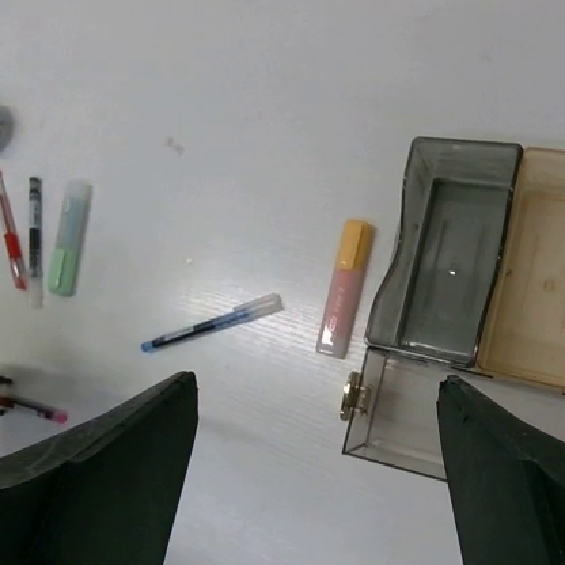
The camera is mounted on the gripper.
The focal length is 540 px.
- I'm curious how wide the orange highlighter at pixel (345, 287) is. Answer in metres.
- Looks like 0.027 metres.
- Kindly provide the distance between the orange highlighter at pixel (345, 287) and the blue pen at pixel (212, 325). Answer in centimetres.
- Around 13.0 centimetres.
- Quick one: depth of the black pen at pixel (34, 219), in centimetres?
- Its depth is about 56.0 centimetres.
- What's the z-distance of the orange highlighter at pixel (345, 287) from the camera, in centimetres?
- About 44.6 centimetres from the camera.
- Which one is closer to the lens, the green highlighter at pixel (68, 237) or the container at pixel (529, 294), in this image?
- The container is nearer the lens.
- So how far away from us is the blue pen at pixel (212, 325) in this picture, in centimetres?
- About 48.3 centimetres from the camera.
